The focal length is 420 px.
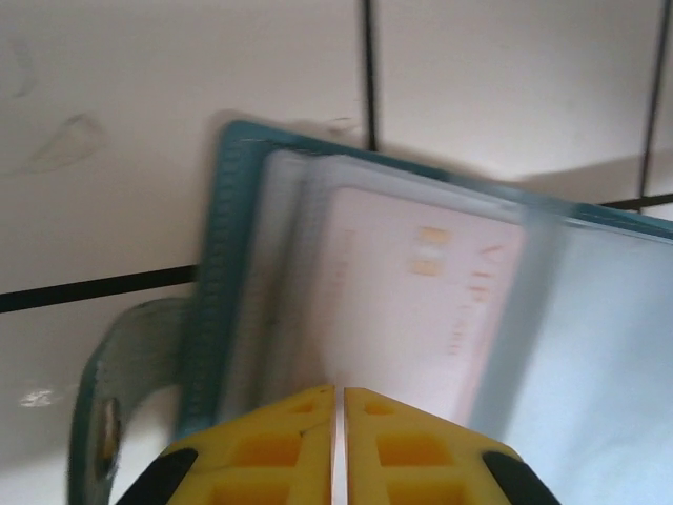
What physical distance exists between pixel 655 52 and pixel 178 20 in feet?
0.455

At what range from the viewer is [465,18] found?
0.338ft

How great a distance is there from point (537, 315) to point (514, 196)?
3.6 centimetres

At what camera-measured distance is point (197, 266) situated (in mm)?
94

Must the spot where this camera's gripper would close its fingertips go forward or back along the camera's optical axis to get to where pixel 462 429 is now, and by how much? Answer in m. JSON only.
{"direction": "back", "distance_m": 0.024}

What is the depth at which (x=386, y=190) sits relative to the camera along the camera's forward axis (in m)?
0.094

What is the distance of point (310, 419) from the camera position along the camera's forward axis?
0.242 ft

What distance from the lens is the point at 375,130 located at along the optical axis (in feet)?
0.334

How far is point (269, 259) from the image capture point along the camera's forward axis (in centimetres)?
9.4

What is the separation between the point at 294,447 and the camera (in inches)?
2.74

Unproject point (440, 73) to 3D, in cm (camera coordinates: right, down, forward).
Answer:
(2.7, -4.6, 10.4)

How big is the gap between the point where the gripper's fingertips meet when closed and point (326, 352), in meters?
0.012

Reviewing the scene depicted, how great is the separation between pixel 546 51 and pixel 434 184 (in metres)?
0.053

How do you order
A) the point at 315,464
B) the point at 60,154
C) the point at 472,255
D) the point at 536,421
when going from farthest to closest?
1. the point at 536,421
2. the point at 472,255
3. the point at 60,154
4. the point at 315,464

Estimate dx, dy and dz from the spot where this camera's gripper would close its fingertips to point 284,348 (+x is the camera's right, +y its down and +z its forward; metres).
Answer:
(-0.013, -0.012, 0.003)

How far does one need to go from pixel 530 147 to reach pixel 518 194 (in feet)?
0.047

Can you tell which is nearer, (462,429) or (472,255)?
(462,429)

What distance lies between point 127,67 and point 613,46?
0.132 metres

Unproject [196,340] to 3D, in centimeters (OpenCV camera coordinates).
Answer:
(-3.2, 2.0, 9.6)

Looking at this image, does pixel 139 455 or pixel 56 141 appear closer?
pixel 56 141

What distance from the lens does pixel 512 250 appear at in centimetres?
10.8

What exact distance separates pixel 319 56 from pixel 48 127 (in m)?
0.057

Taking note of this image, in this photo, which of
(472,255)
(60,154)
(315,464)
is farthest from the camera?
(472,255)

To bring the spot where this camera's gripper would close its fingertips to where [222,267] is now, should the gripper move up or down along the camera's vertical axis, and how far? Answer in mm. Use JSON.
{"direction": "up", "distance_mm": 31}

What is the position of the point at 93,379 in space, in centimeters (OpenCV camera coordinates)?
(-5.1, 2.6, 8.8)

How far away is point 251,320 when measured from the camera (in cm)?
9.7

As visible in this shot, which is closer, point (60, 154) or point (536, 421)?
point (60, 154)
